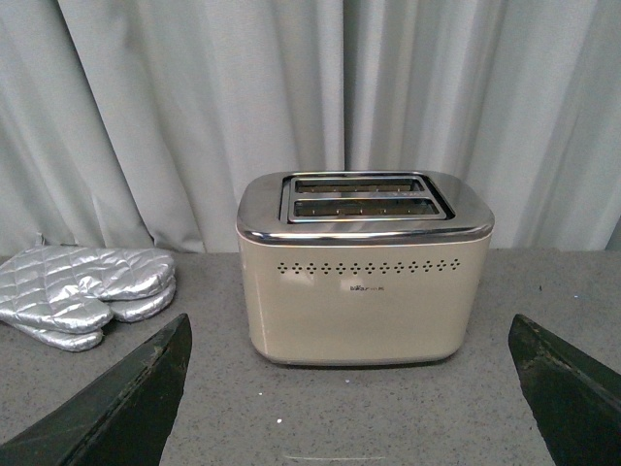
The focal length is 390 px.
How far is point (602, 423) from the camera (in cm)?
7.2
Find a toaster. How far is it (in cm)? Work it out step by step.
Location: (363, 261)
Endpoints: (243, 269), (483, 266)
Size in pixels = sqrt((483 - 243)^2 + (269 - 266)^2) = 240 px
Physical size ≈ 23.2 cm
Depth = focal length * physical size / size in pixels = 390 * 23.2 / 240 = 37.7 cm
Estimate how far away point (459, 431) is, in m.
0.372
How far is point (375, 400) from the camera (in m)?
0.401
